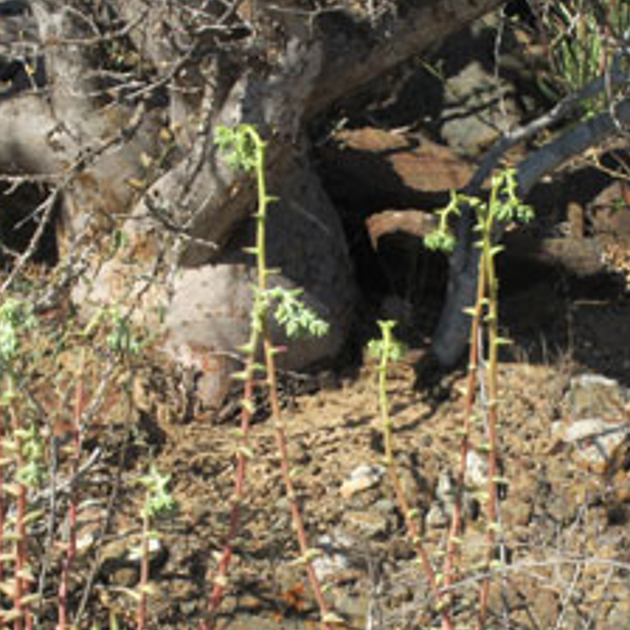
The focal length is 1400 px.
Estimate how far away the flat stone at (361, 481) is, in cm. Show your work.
Opposite edges: (339, 492), (384, 469)
True span ≈ 17.0 cm
Span in pixels = √((384 - 339)² + (492 - 469)²) = 51 px
Distance = focal length · true span / span in pixels = 1400 · 17.0 / 51 = 466.7 cm
